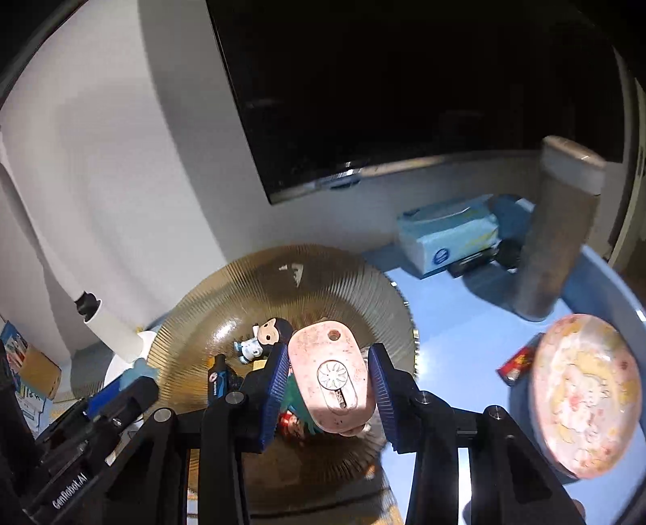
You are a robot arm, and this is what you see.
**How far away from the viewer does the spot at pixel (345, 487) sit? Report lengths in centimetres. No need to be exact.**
around 16 cm

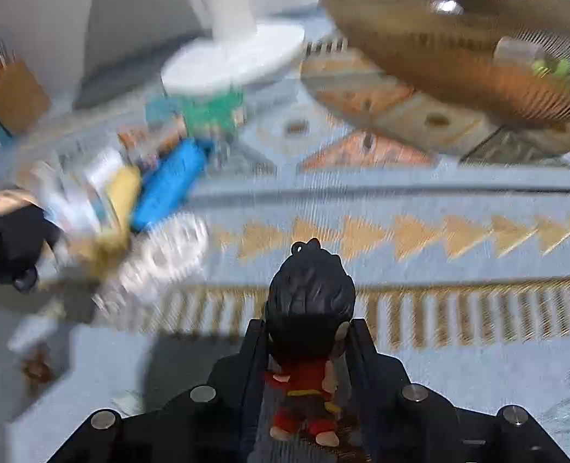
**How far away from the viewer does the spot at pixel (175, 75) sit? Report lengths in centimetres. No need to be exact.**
around 30 cm

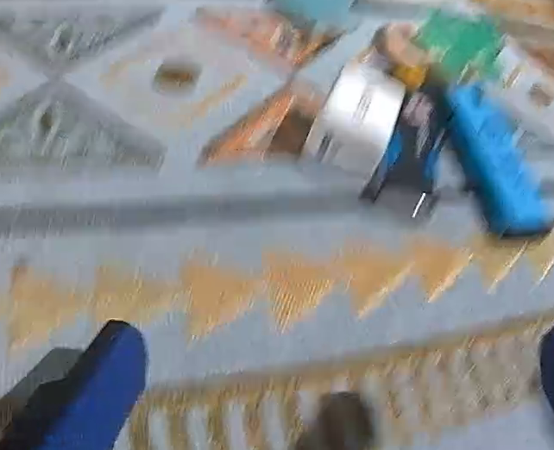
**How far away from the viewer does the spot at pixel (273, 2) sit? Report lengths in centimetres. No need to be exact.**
around 25 cm

